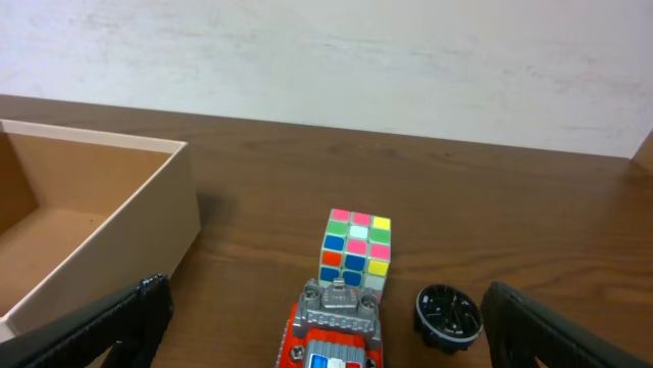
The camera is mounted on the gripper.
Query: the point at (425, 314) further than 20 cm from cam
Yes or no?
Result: Yes
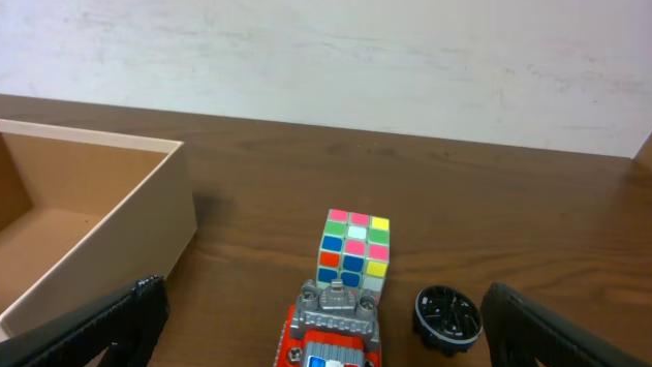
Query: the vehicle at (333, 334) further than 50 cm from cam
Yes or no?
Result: No
